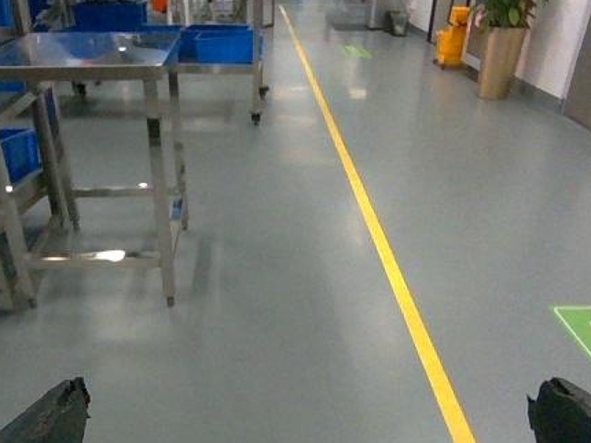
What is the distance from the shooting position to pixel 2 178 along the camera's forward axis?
1572mm

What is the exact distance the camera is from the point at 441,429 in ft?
4.523

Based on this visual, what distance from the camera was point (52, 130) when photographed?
2.104m

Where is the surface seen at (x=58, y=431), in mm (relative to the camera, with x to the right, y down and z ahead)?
(-37, 32, 80)

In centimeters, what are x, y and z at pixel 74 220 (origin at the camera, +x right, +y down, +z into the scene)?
(-93.5, -0.2, 228.0)

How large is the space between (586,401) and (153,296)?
73.73 inches

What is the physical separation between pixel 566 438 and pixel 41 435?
8.3 centimetres

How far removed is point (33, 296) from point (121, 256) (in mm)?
342

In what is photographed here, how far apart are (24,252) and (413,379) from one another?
1.255 m

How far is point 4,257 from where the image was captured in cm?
168.1

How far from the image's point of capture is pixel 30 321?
171.4cm

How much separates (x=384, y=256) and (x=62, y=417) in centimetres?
215.4

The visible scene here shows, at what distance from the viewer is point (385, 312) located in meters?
1.841

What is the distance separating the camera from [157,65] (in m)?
1.482

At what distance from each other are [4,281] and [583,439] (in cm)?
186.9

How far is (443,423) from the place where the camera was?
140.4 cm

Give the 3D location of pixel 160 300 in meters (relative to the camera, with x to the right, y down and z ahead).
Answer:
(-0.467, 0.274, 1.855)

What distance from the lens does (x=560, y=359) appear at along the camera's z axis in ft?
5.465
